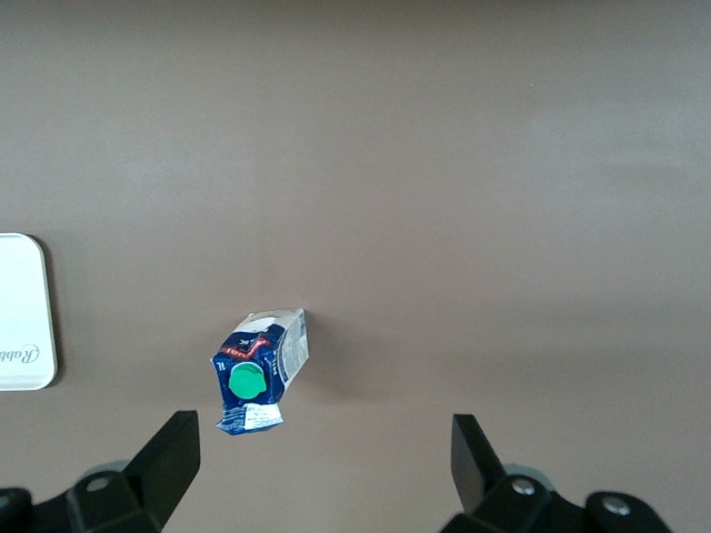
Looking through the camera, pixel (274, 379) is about 0.45 m away.
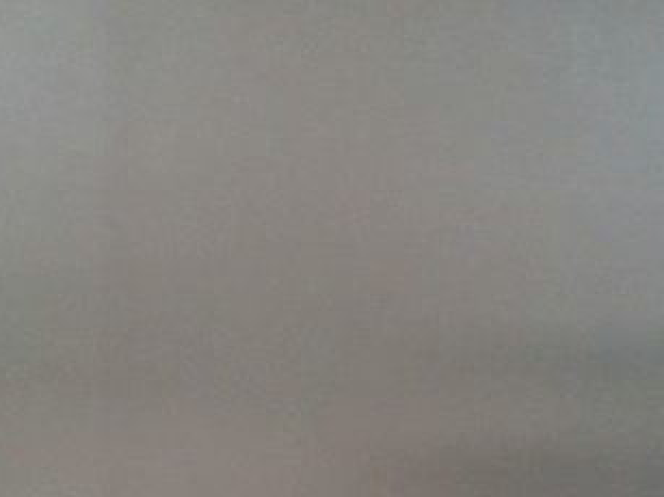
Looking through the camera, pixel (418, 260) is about 0.55 m away.
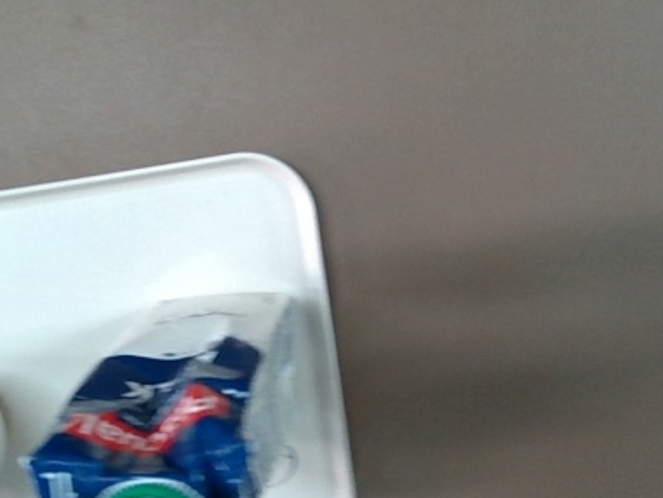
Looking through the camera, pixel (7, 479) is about 0.36 m away.
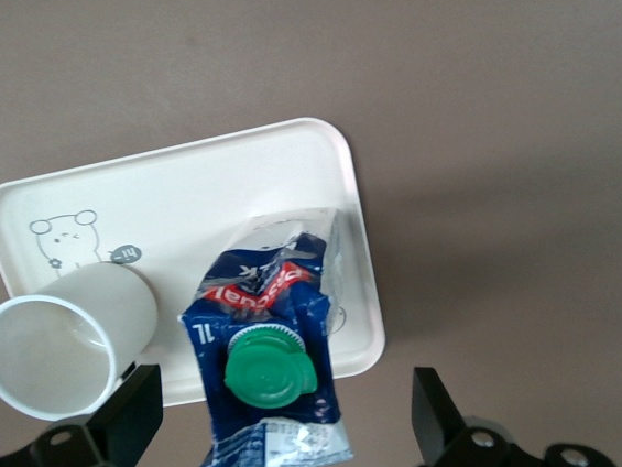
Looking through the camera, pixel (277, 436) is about 0.17 m away.
